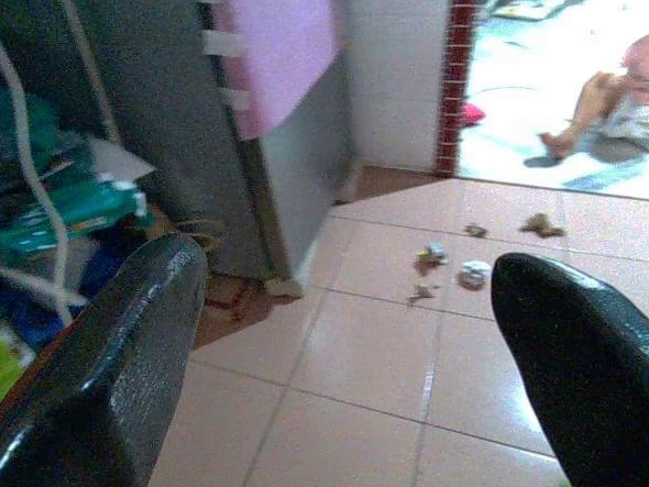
Report the depth value at point column 40, row 208.
64.6 cm
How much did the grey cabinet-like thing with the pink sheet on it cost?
I can't tell its price from a photo.
Does the camera see point column 446, row 306 from a shorter distance than point column 546, row 335? True or false?
false
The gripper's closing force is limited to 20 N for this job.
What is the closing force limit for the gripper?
The closing force limit is 20 N.
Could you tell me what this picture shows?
Two dark gripper fingers reach over a tiled floor with a few small crumpled bits on it, beside a grey cabinet-like object and some bags, with a person's bare limb visible in the bright area beyond.
does the scraps near column 473, row 273 exceed 50 cm in distance from the camera
True or false?
true
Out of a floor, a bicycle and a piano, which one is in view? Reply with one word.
Floor
